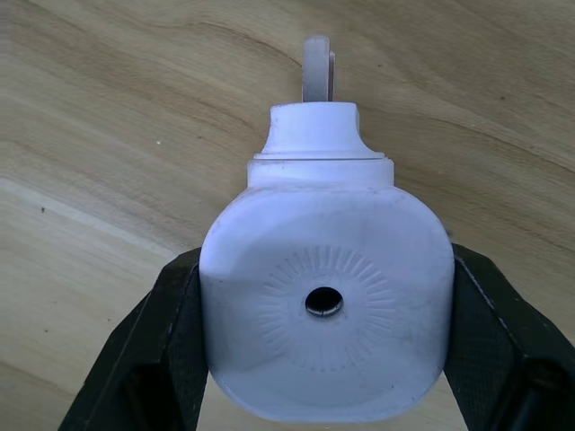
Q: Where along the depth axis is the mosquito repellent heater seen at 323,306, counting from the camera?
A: 8.1 cm or so.
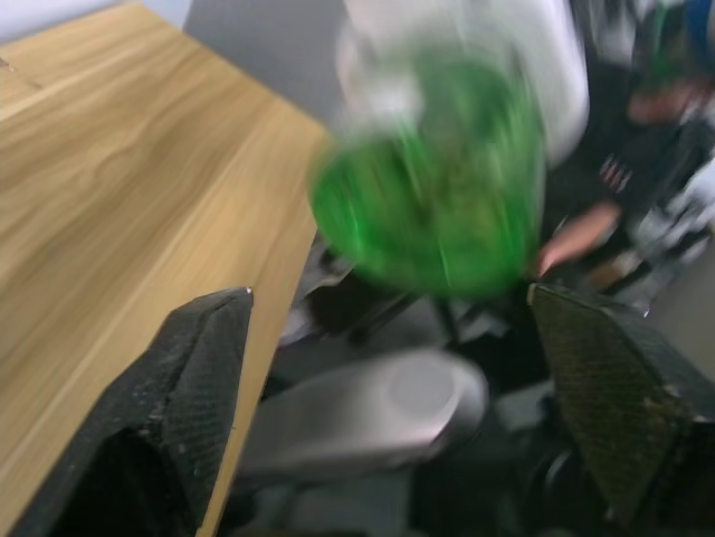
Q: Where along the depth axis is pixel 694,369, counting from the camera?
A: 6.8 cm or so.
